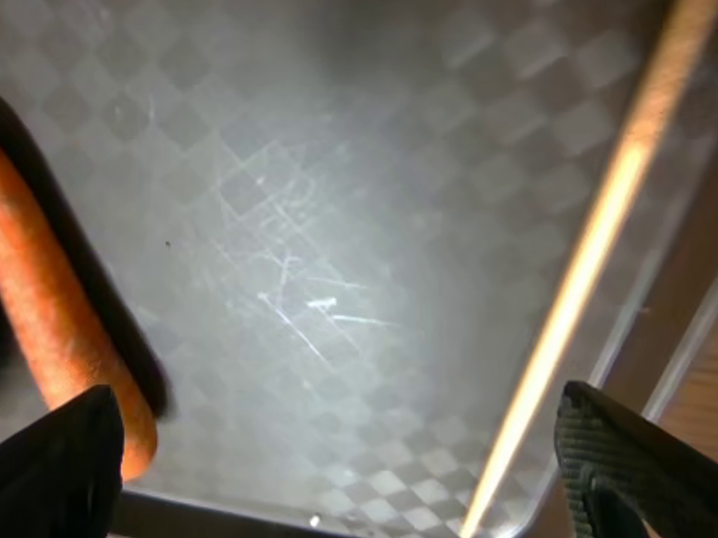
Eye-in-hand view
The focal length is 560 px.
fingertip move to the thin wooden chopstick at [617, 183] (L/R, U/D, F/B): Right: 7.6 cm, up: 2.1 cm and forward: 6.6 cm.
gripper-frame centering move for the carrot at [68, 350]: Left: 8.3 cm and down: 3.9 cm.
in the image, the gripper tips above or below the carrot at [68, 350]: Below.
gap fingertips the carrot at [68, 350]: 11.7 cm.
